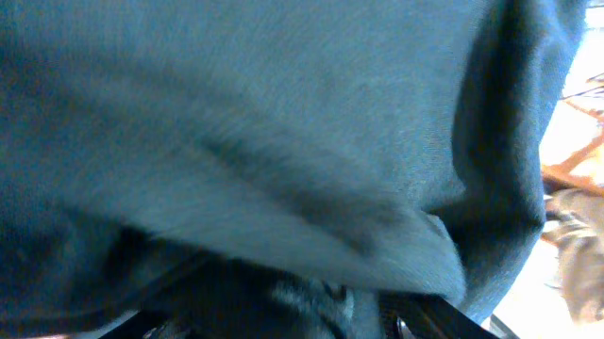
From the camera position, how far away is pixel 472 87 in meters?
0.126

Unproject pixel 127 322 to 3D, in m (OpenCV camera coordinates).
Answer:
(-0.033, 0.030, 0.059)

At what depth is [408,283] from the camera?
7.7cm

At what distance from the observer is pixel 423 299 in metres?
0.068

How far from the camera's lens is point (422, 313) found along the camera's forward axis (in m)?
0.065

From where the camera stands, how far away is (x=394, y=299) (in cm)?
7.8

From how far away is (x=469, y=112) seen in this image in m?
0.126

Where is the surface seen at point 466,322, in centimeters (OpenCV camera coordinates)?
(3.2, 3.0, 5.9)

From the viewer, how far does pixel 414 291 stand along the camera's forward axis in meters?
0.072

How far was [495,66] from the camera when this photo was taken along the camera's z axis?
12.4cm

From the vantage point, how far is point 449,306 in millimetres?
65
